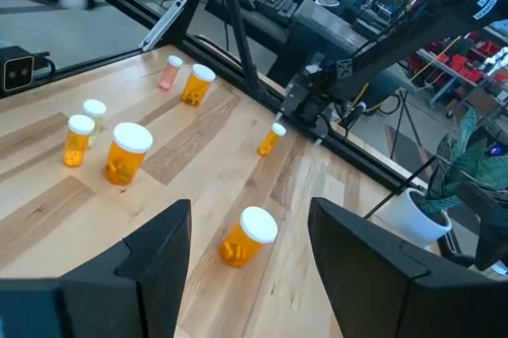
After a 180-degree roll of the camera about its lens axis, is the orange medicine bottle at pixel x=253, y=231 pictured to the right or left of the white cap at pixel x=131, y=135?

left

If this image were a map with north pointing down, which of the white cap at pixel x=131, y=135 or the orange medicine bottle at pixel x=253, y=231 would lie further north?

the orange medicine bottle

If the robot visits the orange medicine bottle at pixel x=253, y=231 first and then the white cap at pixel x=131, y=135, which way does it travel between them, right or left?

left

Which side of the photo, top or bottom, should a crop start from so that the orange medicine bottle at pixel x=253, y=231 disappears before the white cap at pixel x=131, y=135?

bottom

